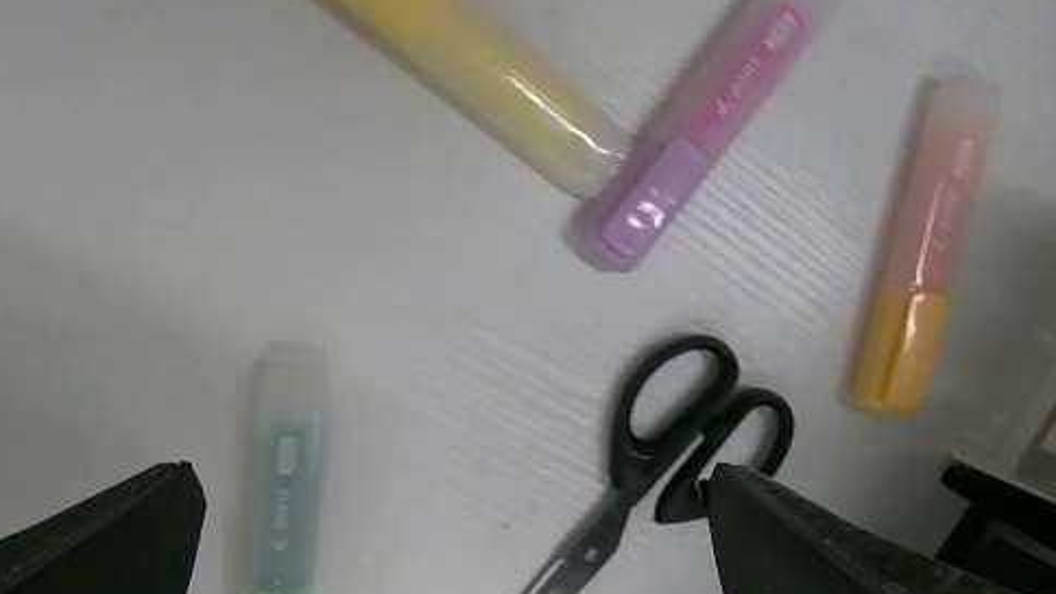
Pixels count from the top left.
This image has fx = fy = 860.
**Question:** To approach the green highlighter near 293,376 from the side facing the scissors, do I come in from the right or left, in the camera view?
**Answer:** Right.

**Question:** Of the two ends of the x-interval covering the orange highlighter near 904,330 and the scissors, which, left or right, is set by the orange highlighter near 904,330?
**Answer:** Right.

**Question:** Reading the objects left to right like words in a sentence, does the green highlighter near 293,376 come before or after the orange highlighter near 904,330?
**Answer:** Before.

